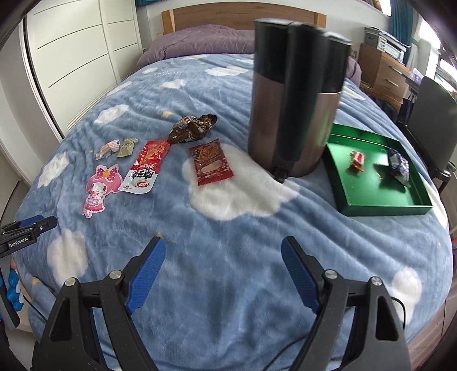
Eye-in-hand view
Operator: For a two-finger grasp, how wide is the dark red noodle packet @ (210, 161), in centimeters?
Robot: Approximately 5 cm.
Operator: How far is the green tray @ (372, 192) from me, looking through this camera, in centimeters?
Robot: The depth is 24 cm.
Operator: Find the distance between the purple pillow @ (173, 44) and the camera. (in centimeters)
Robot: Approximately 89 cm.
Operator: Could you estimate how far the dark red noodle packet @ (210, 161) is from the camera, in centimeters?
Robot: I'd say 28 cm.
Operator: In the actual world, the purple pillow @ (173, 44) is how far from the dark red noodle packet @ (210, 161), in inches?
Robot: About 48 in.
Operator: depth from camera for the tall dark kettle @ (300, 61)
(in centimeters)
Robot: Depth: 10 cm.
